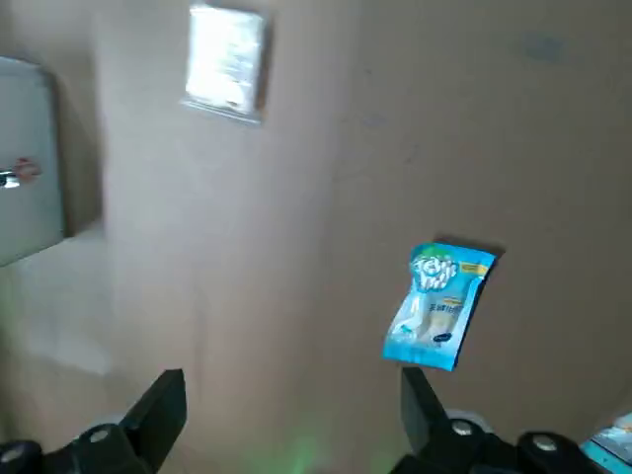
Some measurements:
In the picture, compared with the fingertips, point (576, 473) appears lower.
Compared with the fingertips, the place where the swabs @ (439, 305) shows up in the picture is higher.
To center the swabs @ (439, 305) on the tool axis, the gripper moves 154 mm to the right and 60 mm down.
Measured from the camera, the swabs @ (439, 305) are 457 mm away.
